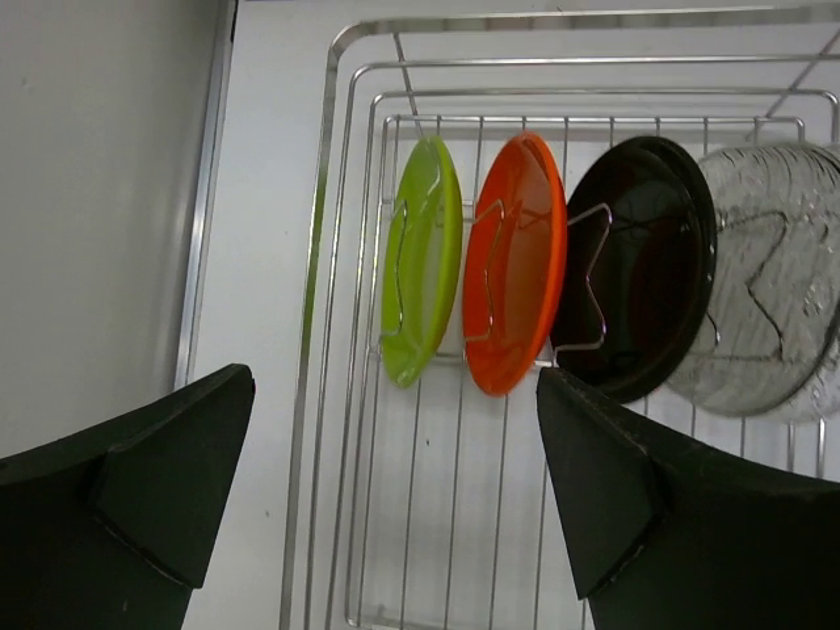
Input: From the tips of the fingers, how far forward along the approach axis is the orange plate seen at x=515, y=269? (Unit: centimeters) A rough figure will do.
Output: About 12 centimeters
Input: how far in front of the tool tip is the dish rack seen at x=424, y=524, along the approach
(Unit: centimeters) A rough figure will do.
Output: About 4 centimeters
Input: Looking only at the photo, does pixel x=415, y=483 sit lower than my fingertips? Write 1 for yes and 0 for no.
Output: 1
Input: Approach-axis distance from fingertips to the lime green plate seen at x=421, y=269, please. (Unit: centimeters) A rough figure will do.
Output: About 12 centimeters
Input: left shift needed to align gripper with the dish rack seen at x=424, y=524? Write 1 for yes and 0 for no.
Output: 0
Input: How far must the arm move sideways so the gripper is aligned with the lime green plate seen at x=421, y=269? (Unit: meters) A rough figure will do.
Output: 0.01 meters to the right
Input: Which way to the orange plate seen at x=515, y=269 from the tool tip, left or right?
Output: Right
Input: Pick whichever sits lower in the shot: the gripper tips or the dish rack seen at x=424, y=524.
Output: The dish rack seen at x=424, y=524
